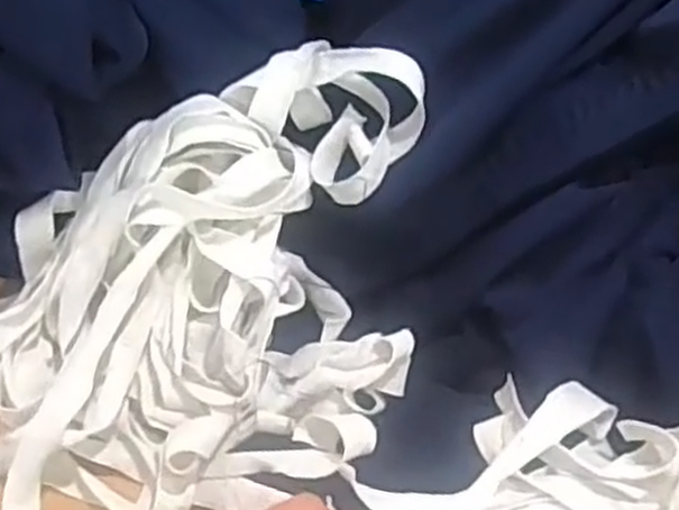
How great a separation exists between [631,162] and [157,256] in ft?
0.857

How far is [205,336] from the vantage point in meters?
0.500

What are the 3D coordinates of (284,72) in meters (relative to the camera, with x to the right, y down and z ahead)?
(-0.031, -0.104, 0.496)

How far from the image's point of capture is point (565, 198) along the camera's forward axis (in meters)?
0.469

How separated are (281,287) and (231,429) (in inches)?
3.28

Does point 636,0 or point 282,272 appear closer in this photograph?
point 636,0

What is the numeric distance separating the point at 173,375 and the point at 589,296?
0.752ft

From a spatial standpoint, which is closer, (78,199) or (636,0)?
(636,0)

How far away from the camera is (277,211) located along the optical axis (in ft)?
1.607

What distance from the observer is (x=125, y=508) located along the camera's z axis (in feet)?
1.586

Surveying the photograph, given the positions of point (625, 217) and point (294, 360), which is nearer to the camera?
point (625, 217)

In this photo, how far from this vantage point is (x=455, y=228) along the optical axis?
1.598 feet

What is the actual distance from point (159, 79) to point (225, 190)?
0.249ft

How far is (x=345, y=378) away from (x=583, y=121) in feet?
0.607

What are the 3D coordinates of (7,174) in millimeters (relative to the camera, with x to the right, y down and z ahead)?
(-173, -42, 455)

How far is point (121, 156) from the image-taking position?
508 millimetres

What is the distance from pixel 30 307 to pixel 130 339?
2.34 inches

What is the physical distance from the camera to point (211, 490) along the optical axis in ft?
1.569

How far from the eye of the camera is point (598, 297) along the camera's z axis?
0.461 meters

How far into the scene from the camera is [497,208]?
47.8 centimetres

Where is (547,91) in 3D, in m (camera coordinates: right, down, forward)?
(0.110, -0.087, 0.463)
